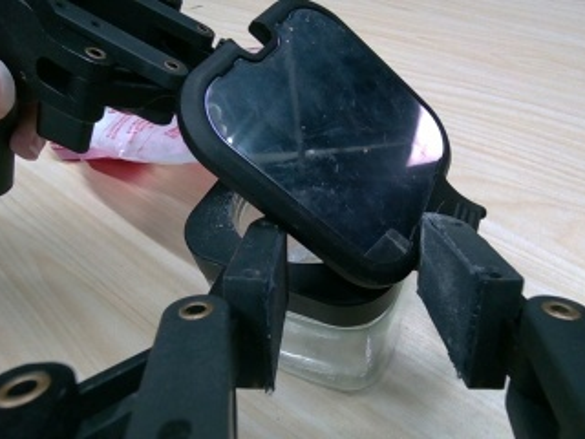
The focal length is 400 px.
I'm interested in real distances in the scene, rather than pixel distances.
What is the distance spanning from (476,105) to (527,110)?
37 mm

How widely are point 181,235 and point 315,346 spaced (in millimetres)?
110

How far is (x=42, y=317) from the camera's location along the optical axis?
21.9 centimetres

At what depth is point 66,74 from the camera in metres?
0.121

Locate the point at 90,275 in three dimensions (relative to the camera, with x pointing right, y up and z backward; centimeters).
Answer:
(-11.4, -3.2, -23.4)

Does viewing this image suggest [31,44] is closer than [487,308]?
No

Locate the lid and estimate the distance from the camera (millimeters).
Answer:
[319,138], 124 millimeters

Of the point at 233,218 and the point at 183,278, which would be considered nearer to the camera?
the point at 233,218

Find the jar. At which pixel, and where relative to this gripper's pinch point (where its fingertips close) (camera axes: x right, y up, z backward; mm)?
(337,348), offset (4, -53, -71)

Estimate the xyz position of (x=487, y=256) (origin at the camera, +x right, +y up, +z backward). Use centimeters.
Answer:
(3.7, -0.7, -7.3)

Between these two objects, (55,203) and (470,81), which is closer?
(55,203)

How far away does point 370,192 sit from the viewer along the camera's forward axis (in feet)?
0.408

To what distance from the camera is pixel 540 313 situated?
0.203ft

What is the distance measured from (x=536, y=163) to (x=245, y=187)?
0.233 metres

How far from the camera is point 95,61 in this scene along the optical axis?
116 mm

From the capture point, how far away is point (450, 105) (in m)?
0.303

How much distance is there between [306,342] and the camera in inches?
7.25

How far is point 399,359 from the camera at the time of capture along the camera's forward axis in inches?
6.96
